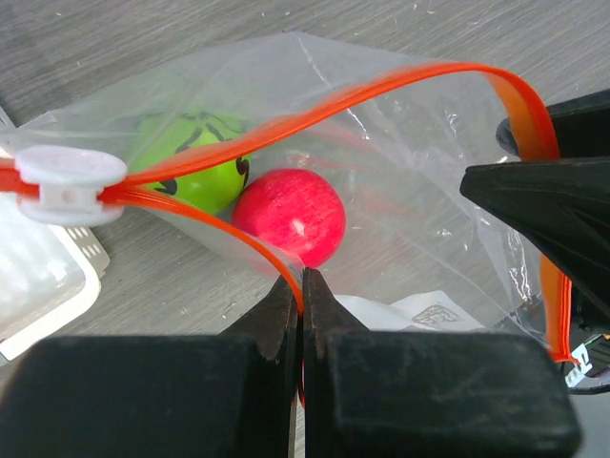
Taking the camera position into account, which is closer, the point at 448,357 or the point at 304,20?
the point at 448,357

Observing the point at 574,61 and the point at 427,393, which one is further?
the point at 574,61

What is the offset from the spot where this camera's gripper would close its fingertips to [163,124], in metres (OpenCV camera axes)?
(-0.108, -0.100, 0.141)

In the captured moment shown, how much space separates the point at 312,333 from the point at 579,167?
8.7 centimetres

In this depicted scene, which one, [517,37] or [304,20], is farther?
[517,37]

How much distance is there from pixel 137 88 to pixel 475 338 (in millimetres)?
320

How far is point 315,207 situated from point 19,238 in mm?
222

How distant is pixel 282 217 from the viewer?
233mm

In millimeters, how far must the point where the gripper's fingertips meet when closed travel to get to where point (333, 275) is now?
201

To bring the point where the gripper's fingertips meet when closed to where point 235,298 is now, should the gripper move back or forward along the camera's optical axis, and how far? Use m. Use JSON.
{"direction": "forward", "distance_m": 0.174}

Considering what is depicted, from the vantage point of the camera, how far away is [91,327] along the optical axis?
0.962 feet

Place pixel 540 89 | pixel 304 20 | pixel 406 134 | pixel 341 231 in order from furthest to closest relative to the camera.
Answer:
pixel 540 89 → pixel 406 134 → pixel 304 20 → pixel 341 231

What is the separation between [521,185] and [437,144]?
0.902 feet

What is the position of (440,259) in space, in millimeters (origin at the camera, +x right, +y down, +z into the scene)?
(138, 29, 379)

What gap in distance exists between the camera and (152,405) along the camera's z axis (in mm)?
31

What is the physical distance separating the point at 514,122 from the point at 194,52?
257 mm

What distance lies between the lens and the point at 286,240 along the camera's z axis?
0.764 feet

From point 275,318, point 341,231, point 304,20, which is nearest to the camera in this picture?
point 275,318

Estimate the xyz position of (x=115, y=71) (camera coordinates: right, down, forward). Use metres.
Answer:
(-0.146, -0.123, 0.286)

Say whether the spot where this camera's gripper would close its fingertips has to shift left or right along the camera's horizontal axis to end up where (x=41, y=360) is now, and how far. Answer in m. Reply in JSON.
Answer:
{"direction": "left", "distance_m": 0.021}

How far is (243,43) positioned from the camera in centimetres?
31.1

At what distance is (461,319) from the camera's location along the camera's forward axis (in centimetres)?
39.2

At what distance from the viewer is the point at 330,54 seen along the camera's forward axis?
332mm

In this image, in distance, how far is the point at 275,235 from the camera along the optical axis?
23.3 centimetres

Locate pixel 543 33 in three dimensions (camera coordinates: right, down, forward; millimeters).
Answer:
(256, -211, 396)

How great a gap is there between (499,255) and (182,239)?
324 millimetres

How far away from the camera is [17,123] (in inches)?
10.64
